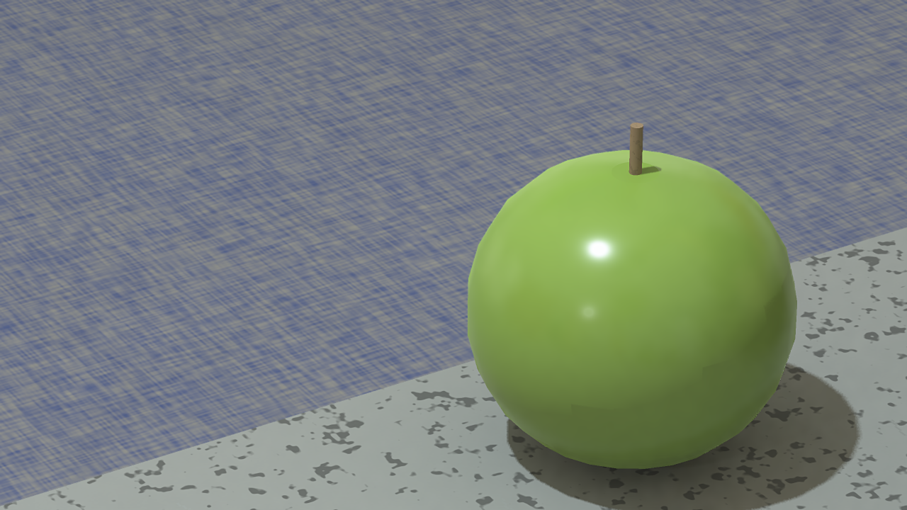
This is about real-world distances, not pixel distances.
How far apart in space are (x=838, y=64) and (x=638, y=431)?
6.409 ft

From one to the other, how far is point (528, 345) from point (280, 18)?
201.5 centimetres

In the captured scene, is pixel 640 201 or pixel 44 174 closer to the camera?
pixel 640 201

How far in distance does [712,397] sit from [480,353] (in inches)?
1.86

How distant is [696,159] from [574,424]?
5.903ft

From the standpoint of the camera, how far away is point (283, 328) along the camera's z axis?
7.473ft

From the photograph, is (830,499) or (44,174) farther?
(44,174)

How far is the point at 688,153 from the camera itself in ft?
8.201

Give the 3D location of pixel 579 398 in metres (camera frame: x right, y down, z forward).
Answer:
(0.024, 0.027, 0.696)

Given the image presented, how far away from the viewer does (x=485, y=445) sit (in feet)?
2.407

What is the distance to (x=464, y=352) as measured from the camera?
225.1 cm

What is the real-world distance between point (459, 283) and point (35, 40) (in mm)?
486

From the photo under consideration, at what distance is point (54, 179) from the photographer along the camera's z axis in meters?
2.461

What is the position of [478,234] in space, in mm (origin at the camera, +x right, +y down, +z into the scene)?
(17, -14, 2392)

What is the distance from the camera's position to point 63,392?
7.238ft

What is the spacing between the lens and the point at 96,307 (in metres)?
2.301

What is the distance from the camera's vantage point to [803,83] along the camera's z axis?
8.530ft

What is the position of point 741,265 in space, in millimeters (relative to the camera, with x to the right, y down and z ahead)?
(55, 2, 698)

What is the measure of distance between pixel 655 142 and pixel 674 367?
5.999 ft

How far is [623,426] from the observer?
69.8 cm
